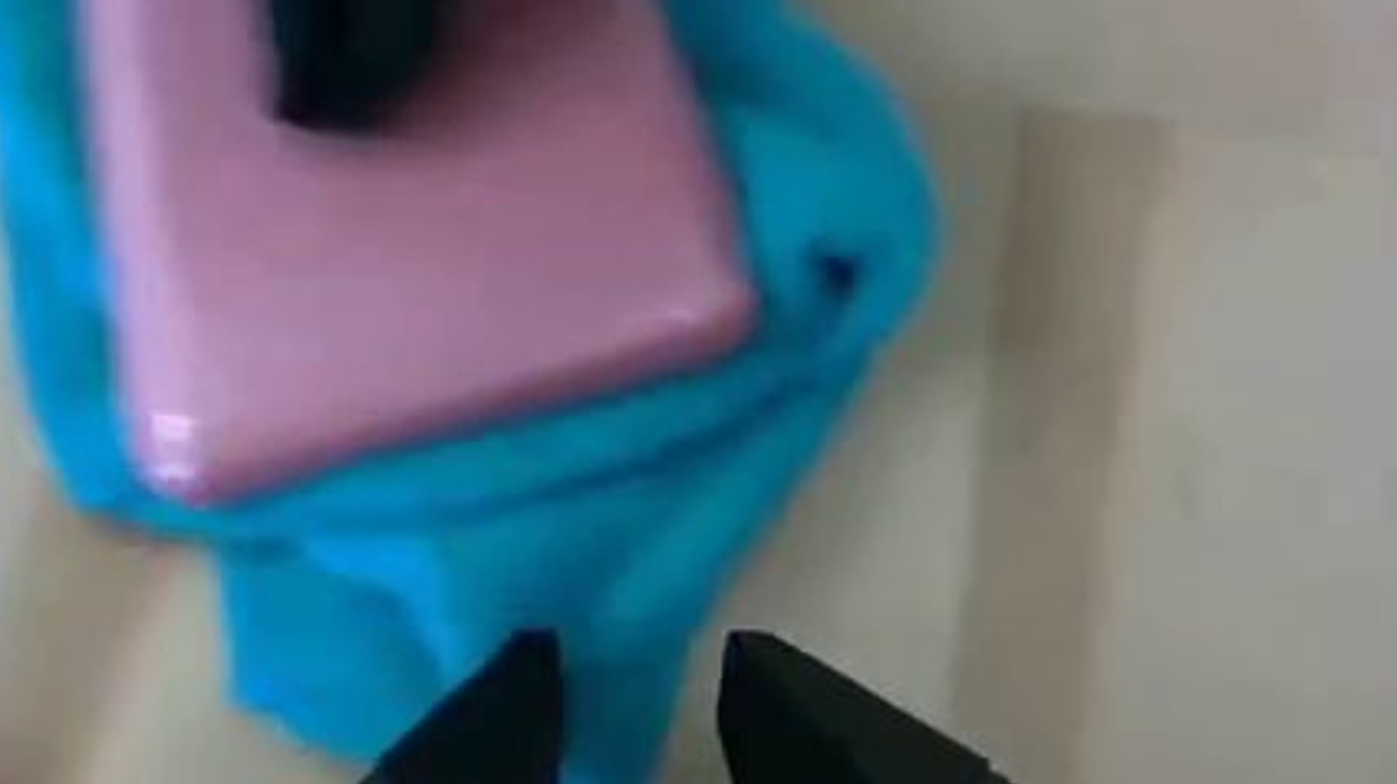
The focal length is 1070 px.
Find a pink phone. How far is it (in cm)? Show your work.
Location: (393, 284)
Edge pixels: (102, 201), (702, 134)
Apparent size = √((702 − 102)² + (201 − 134)²) = 604 px
Real size ≈ 7.7 cm
Distance from the camera = focal length × real size ÷ apparent size = 1070 × 7.7 ÷ 604 = 13.6 cm
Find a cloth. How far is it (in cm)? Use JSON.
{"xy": [571, 525], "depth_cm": 12.9}
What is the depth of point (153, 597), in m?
0.14
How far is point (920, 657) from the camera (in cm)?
12.4
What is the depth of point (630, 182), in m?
0.13
